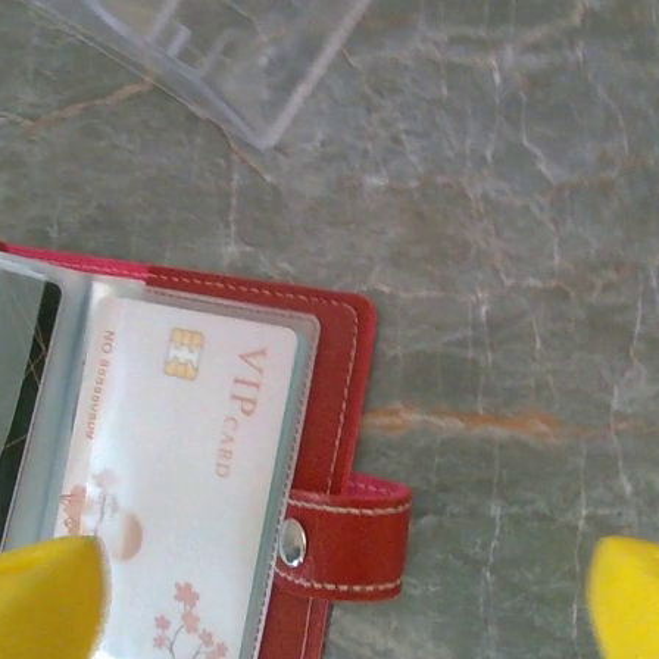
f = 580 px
[request] Which lateral direction should the pale white card at (172,471) be displaced in so that it is horizontally centred in the frame, the camera remaining stationary?
[a] left
[b] right
[reply] [b]
[request] Given that the silver snap at (293,543) won't move, must the pale white card at (172,471) go left or right to reach it?
[a] left
[b] right
[reply] [b]
